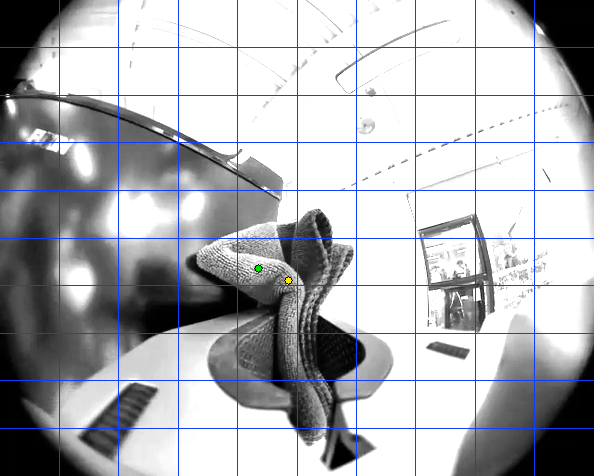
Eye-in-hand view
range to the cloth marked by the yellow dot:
3 inches.
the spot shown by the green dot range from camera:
3 inches.
